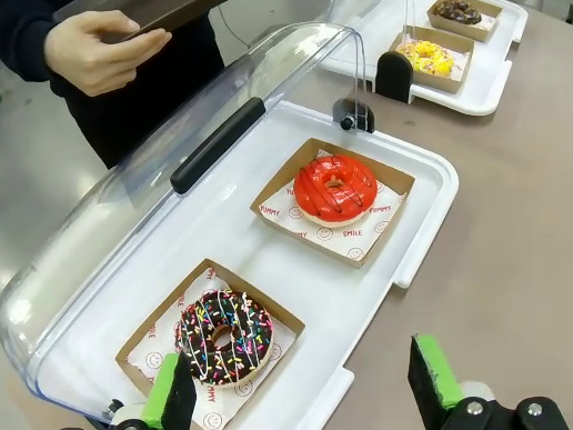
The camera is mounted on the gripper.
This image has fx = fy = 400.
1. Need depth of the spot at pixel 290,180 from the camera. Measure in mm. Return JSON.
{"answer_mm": 480}
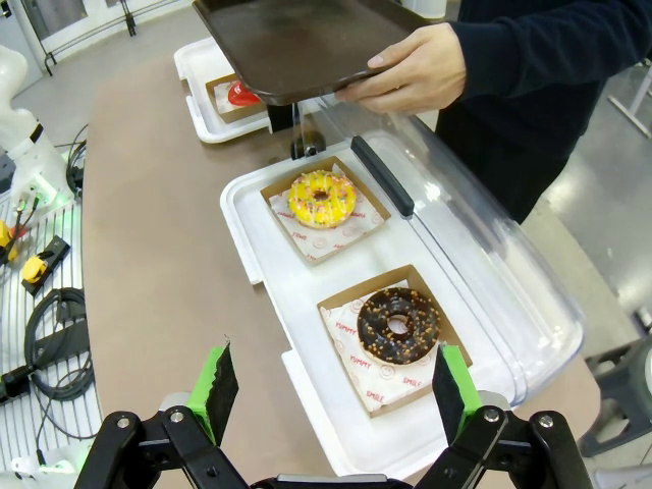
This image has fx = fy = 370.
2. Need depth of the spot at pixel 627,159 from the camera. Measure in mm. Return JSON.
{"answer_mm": 1884}
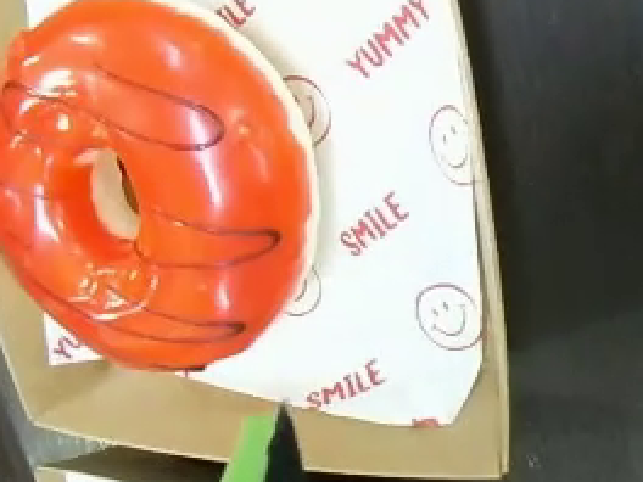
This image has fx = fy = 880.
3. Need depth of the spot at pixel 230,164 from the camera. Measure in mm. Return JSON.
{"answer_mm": 178}
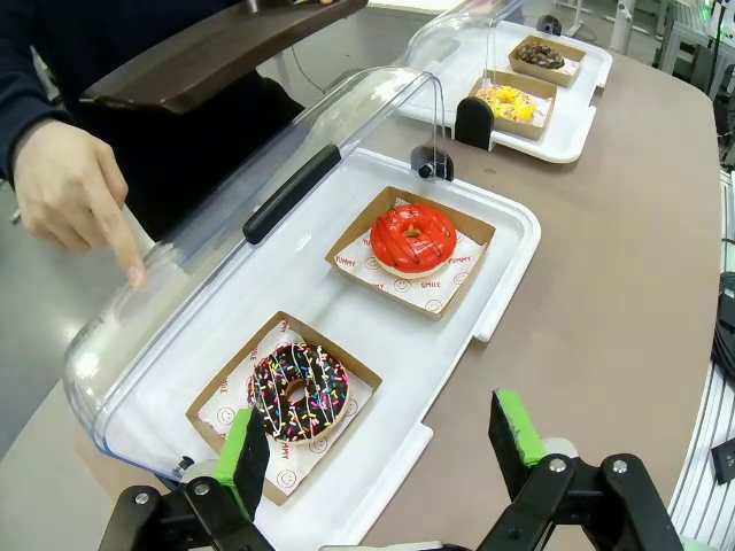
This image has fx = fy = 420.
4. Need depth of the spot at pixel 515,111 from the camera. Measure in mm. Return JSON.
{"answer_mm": 560}
